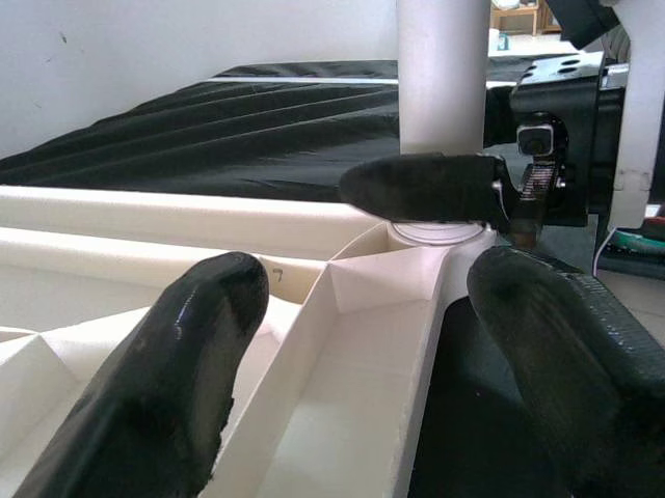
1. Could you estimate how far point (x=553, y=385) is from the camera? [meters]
0.070
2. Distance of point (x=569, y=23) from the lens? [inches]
4.8
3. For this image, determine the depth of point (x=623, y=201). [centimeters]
13.1
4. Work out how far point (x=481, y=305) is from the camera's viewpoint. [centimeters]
9.6
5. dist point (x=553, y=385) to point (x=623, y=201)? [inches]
3.5
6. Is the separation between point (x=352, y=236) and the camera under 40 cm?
yes
